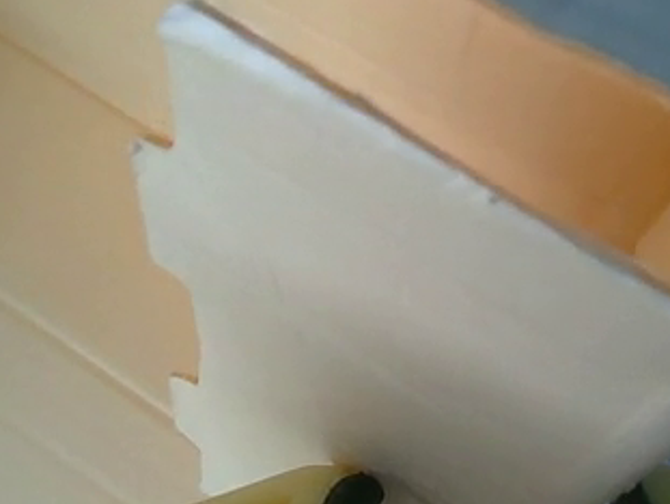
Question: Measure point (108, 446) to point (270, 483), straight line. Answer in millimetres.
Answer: About 90 millimetres.

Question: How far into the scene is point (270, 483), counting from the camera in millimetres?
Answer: About 86 millimetres.

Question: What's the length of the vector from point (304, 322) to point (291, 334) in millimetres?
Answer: About 4 millimetres.

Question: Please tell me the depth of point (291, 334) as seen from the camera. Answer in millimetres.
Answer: About 80 millimetres.

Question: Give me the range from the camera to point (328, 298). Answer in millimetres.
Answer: About 71 millimetres.

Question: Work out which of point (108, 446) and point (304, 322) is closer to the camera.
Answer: Point (304, 322).

